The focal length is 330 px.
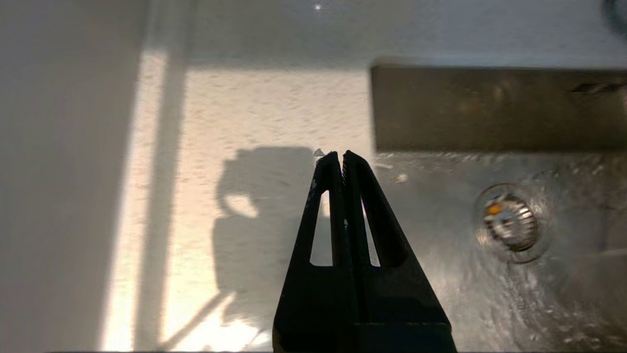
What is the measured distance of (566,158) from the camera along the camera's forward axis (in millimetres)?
504

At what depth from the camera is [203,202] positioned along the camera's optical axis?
0.227 meters

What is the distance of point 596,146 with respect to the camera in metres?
0.481

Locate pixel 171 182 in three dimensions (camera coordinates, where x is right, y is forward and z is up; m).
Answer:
(-0.099, 0.228, -0.005)

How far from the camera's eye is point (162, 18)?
0.846ft

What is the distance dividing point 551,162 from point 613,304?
0.699ft

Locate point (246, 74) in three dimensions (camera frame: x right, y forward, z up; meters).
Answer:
(-0.052, 0.254, 0.079)

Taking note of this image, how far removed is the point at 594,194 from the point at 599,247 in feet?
0.256

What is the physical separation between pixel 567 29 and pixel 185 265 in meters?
0.377

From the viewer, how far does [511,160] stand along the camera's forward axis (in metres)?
0.502

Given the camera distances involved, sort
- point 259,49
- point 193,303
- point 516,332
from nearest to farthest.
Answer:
1. point 193,303
2. point 259,49
3. point 516,332

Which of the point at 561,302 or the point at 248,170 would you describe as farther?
the point at 561,302

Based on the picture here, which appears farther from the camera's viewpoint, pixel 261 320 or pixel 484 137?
pixel 484 137

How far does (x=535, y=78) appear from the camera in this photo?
308 millimetres

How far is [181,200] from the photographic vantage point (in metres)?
0.226

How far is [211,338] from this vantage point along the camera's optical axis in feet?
0.685

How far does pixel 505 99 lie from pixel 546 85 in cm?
3.8

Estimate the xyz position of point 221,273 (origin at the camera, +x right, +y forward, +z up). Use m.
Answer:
(-0.061, 0.217, -0.065)

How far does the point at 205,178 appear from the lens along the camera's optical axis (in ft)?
0.759

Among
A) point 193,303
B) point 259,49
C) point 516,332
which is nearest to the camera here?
point 193,303

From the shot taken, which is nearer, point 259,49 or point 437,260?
point 259,49

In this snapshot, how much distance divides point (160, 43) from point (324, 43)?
0.128 meters

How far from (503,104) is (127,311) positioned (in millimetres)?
396
